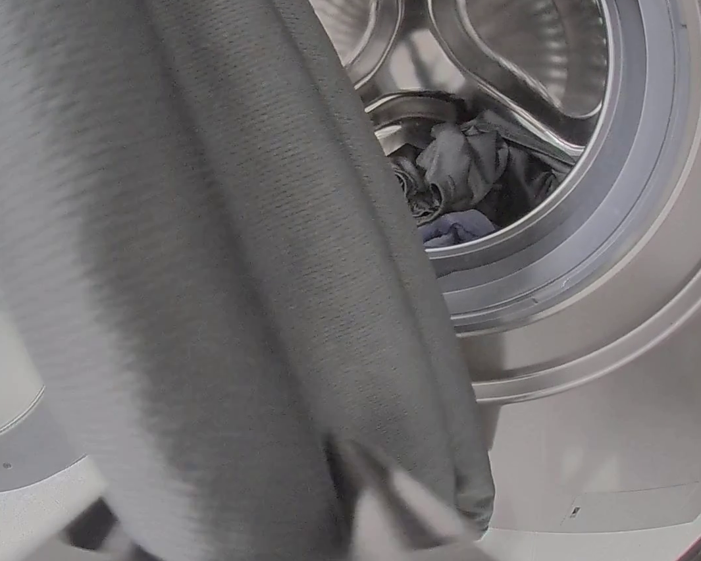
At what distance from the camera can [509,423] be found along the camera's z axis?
253 mm

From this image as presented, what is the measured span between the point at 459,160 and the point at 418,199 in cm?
5.2

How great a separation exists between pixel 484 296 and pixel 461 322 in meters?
0.023

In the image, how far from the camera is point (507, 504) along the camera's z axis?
31.0 centimetres

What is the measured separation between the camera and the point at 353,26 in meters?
0.378

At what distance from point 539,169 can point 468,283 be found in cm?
16.8

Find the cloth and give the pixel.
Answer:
(183, 207)

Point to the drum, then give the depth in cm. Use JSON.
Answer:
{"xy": [462, 169], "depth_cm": 30.2}

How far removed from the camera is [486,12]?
0.331 metres

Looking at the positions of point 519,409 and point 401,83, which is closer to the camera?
point 519,409

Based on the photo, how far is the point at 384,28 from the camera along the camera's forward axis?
368 millimetres

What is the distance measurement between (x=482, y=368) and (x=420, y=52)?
0.364 m

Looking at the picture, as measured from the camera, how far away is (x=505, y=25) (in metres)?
0.334

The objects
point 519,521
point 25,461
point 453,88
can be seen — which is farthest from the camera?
point 453,88

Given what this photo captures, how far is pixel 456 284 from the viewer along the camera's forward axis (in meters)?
0.233

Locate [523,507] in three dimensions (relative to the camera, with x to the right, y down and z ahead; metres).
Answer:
(0.182, 0.221, 0.305)

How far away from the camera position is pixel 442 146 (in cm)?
33.0

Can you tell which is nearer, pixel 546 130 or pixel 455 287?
pixel 455 287

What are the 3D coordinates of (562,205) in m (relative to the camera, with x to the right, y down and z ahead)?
(0.144, -0.046, 0.220)
